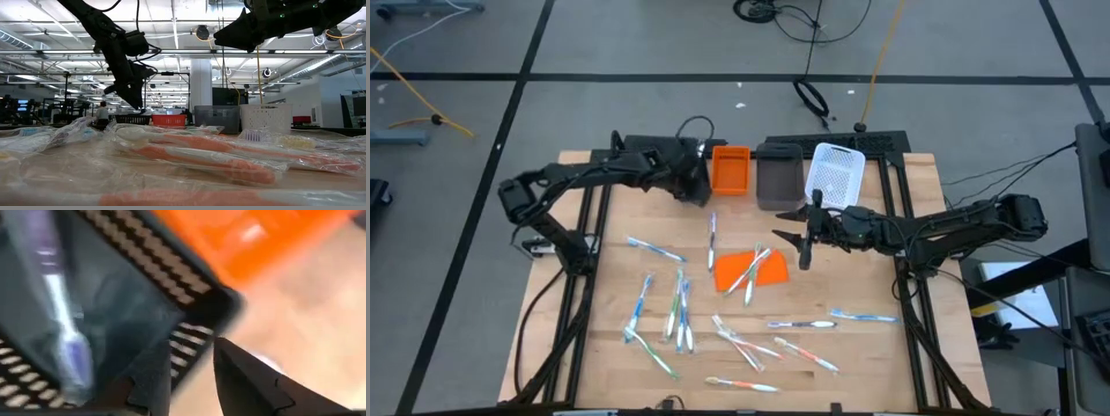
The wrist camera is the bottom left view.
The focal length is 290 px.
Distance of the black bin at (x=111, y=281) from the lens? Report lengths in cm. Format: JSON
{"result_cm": 17.6}
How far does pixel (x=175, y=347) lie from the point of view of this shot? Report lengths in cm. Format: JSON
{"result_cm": 15.1}
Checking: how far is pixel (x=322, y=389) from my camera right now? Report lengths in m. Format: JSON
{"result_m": 0.203}
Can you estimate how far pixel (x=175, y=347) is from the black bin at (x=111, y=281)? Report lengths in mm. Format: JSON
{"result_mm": 61}
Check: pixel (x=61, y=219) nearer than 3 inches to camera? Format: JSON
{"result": false}
